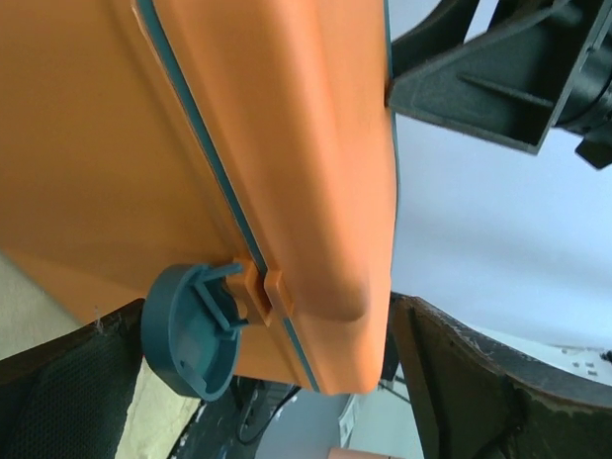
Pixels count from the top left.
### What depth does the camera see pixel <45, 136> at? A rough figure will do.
112 millimetres

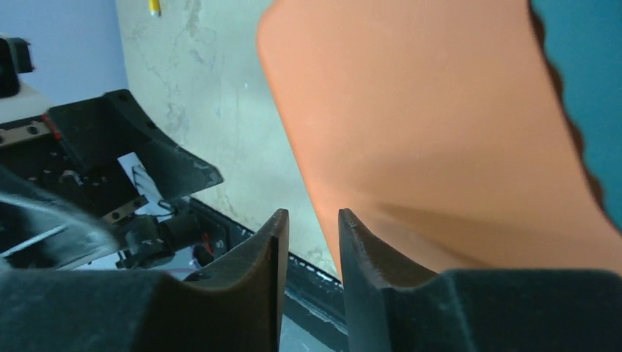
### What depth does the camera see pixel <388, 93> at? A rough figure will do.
139 millimetres

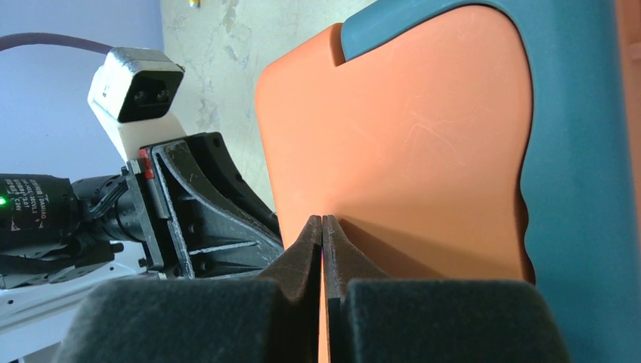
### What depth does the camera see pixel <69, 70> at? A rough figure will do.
607 millimetres

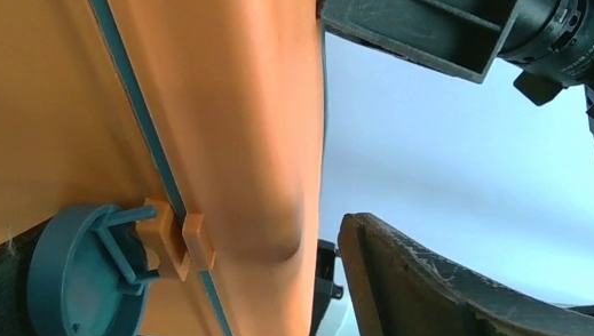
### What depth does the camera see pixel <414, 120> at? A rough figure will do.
673 millimetres

